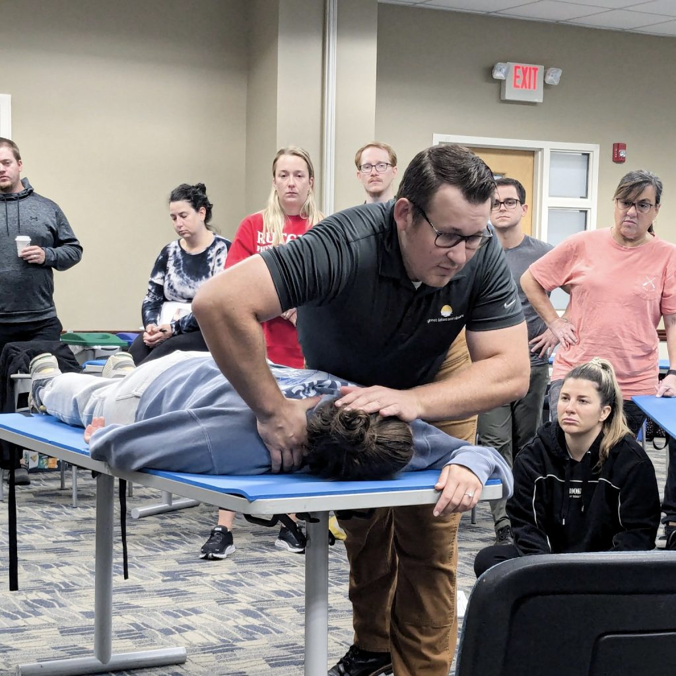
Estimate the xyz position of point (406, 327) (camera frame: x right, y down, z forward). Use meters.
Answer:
(0.13, -0.02, 1.71)

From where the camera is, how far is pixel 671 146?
7.55 meters

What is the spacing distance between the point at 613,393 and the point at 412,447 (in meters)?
1.20

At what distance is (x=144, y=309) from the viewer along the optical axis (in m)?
4.04

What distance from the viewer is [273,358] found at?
3.16m

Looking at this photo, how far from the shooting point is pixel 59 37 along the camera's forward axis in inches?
226

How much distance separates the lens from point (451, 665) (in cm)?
226

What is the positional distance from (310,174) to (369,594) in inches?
65.2

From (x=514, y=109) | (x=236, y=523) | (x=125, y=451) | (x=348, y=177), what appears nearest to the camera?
(x=125, y=451)

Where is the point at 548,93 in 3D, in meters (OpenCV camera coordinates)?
(1.61, -1.87, 7.12)

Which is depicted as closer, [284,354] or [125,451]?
[125,451]

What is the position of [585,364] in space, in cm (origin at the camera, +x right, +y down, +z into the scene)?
(72, 8, 270)

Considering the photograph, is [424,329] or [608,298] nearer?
[424,329]

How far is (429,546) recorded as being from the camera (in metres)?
1.89

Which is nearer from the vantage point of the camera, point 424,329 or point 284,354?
point 424,329

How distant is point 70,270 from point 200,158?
1136 mm

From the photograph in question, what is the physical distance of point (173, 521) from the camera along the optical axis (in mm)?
3916

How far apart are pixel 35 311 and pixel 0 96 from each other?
189 cm

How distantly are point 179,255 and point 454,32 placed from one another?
3.70m

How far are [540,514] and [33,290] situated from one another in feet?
9.22

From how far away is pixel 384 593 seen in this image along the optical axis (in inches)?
82.1

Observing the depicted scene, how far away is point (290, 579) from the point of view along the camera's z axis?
120 inches

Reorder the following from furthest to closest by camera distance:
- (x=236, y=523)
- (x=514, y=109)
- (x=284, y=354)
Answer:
(x=514, y=109) → (x=236, y=523) → (x=284, y=354)
